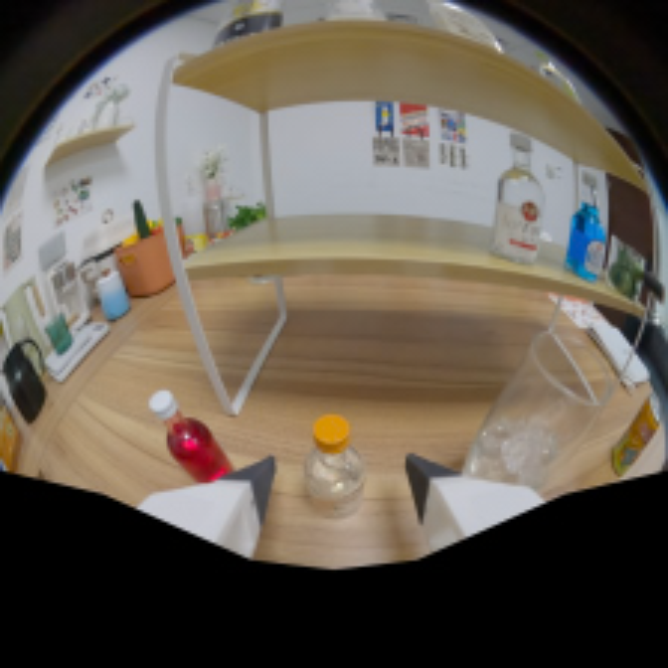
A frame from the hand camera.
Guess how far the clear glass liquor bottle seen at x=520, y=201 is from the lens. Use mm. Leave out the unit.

118

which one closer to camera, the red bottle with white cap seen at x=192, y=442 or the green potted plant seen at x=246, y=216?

red bottle with white cap

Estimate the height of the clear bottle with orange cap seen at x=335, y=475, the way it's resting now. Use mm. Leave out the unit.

98

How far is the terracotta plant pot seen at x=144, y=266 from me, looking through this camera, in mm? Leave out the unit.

495

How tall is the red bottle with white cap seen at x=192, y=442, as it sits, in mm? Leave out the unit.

98

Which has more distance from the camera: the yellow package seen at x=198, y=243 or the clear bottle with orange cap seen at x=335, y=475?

yellow package

